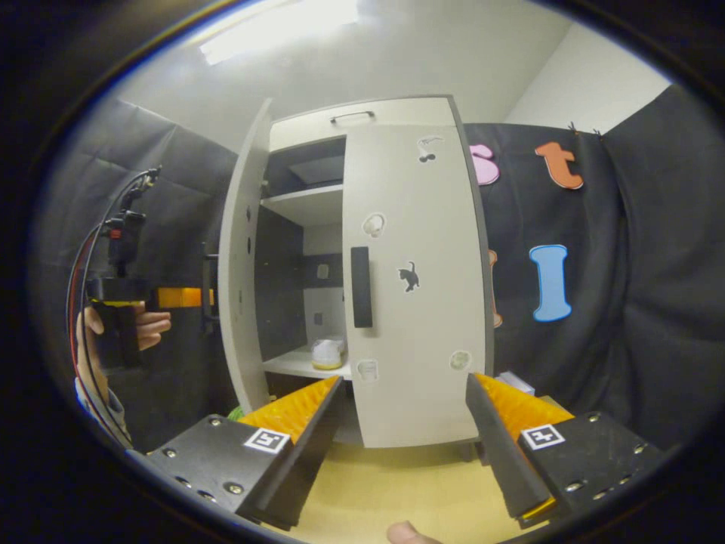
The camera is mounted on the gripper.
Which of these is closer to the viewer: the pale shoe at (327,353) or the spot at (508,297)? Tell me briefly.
Going with the pale shoe at (327,353).
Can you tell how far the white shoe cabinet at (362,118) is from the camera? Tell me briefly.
About 21.2 inches from the camera.
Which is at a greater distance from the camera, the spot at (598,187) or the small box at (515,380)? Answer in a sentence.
The spot at (598,187) is further away.
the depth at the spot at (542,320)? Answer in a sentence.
The spot at (542,320) sits about 28.3 inches away.
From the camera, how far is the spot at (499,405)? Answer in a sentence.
The camera is 3.5 inches from the spot at (499,405).
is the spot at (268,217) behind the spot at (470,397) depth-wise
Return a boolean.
True
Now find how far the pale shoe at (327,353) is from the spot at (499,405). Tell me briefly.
18.3 inches or so.
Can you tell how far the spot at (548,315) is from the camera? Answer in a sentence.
It's 28.0 inches away.
